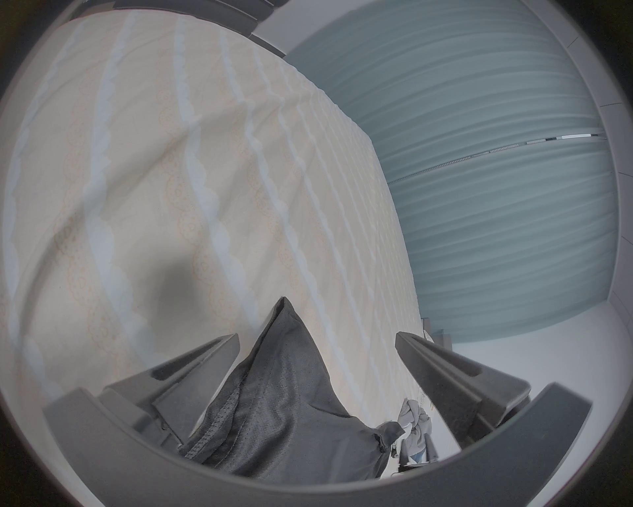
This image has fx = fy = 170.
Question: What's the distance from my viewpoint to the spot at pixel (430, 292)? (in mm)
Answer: 1318

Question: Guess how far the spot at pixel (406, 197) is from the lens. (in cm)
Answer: 116.1

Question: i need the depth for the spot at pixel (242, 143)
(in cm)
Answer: 14.0

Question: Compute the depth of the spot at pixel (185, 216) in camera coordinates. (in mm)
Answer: 93

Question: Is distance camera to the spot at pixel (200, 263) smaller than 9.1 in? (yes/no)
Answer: yes

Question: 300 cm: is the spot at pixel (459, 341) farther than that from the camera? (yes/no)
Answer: no

